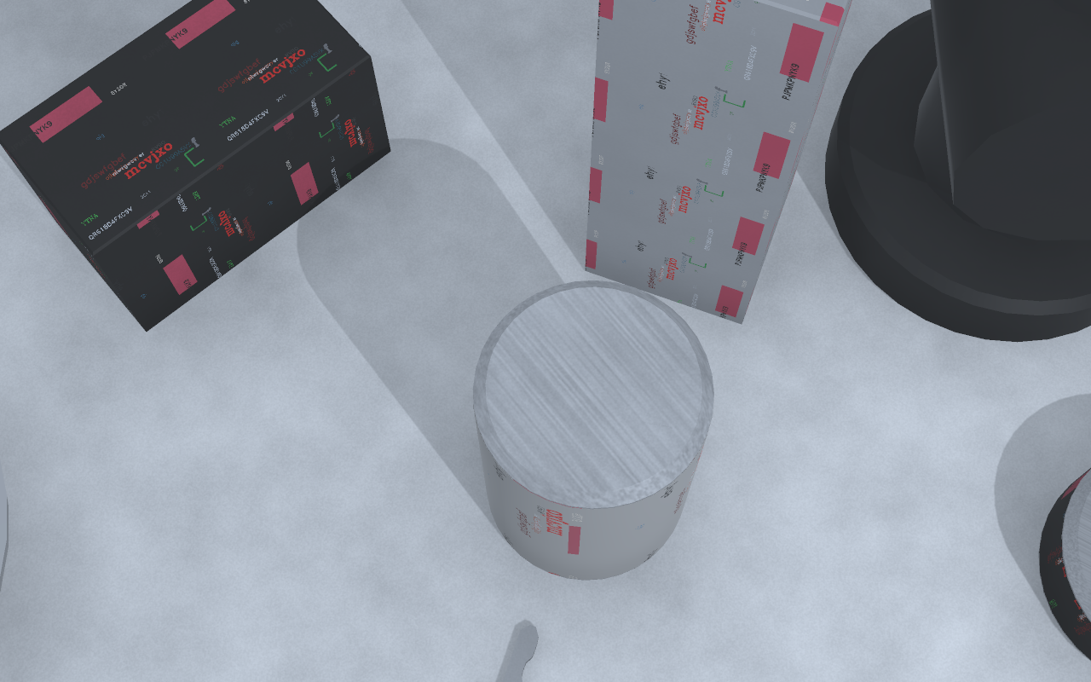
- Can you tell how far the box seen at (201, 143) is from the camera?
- around 52.1 centimeters
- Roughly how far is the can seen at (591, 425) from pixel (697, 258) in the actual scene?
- around 11.4 centimeters
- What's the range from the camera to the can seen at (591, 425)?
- around 44.4 centimeters
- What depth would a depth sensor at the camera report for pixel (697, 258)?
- around 53.4 centimeters
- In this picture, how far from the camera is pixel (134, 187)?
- around 51.5 centimeters
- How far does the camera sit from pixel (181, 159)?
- around 51.8 centimeters
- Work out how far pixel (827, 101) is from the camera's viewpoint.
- around 60.9 centimeters
